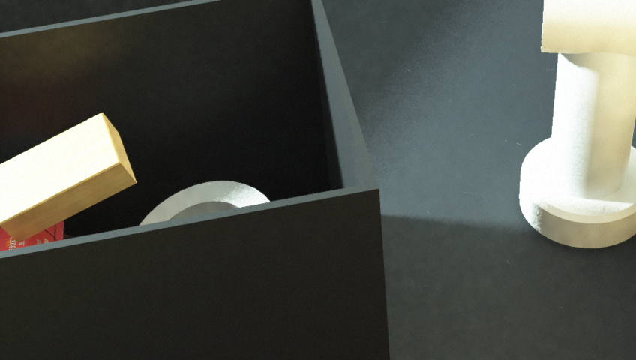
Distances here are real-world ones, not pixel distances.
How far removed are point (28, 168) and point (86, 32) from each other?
100mm

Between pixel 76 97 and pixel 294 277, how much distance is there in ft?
0.750

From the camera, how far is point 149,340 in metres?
0.660

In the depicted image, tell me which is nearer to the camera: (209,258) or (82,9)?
(209,258)

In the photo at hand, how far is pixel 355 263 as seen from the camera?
0.645 meters

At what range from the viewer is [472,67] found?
3.330ft

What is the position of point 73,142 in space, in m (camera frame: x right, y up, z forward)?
(-0.151, 0.023, 0.703)

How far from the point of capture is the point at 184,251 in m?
0.614

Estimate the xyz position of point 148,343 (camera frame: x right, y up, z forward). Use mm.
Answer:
(-98, -95, 661)

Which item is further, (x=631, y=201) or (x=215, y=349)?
(x=631, y=201)

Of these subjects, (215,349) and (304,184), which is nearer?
(215,349)

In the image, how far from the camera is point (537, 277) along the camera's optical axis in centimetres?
83.7

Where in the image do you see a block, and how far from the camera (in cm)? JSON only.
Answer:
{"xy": [62, 178], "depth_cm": 69.1}

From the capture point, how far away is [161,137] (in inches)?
31.98

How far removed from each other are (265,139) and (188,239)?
233 mm

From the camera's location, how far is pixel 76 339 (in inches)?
25.50

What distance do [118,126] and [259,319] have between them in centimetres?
20.9

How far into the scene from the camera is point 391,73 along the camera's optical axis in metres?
1.018
